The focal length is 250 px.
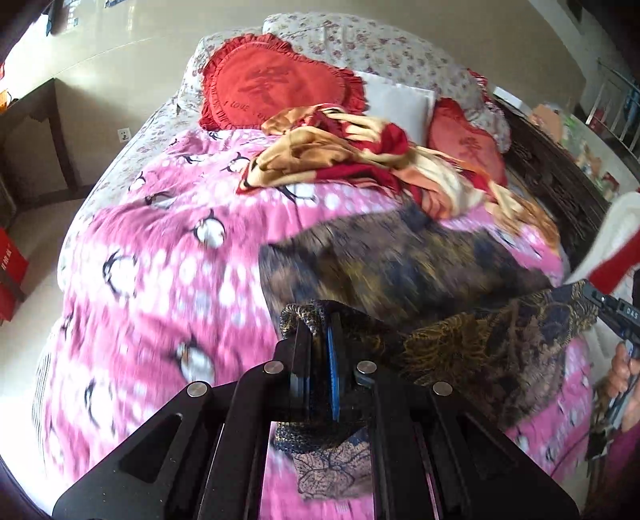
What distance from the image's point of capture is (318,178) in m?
0.29

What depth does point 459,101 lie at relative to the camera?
674 millimetres

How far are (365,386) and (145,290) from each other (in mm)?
228

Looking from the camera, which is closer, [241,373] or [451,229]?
[241,373]

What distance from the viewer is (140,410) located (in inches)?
5.46

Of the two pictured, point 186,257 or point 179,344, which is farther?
point 186,257

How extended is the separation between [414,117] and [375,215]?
0.56 meters

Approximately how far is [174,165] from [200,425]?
1.404 ft

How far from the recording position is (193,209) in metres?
0.27

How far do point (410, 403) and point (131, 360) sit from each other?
0.730 feet

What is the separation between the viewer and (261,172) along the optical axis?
26.2cm

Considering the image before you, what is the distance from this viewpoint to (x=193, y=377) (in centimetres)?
17.6

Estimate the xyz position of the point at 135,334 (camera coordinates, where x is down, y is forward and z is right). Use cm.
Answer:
(6.7, 18.0, -17.2)

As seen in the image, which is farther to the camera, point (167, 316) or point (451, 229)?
point (451, 229)

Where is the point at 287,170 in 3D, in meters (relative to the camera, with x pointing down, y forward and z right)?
(-0.110, 0.274, -0.035)

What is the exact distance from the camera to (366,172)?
29.8 centimetres

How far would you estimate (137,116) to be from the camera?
795 mm

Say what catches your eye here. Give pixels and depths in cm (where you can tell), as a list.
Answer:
- pink penguin quilt (161, 255): 21.5 cm
- dark garment (492, 340)
- white pillow (400, 105): 58.5 cm
